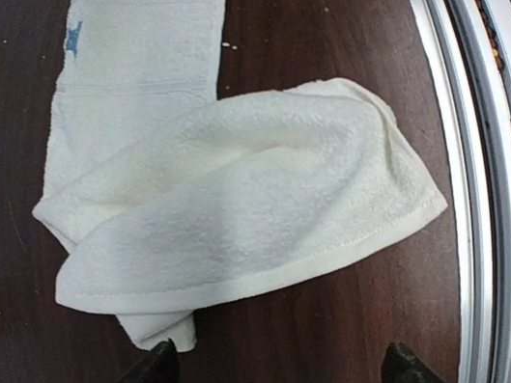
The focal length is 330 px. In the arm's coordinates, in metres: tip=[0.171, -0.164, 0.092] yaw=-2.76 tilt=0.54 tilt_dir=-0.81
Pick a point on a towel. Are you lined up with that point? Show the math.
Towel: pixel (187, 201)
Spot straight below the gripper: (314, 298)
Gap right in the picture: about -0.058 m
Gap up in the picture: about 0.054 m
Picture right, in the arm's axes = (cos(yaw), sin(yaw)) = (cos(-2.76), sin(-2.76)) = (-0.928, -0.372)
Picture up, in the arm's axes = (-sin(yaw), cos(yaw)) = (0.372, -0.928)
Move = gap right * picture right + gap up * picture up = -0.058 * (-0.928, -0.372) + 0.054 * (0.372, -0.928) = (0.074, -0.029) m
Target = tip + move = (0.171, -0.164) + (0.074, -0.029) = (0.245, -0.193) m
Distance to move = sqrt(0.074^2 + (-0.029)^2) = 0.079 m
Lined up (within 0.02 m)? 0.079 >= 0.02, so no
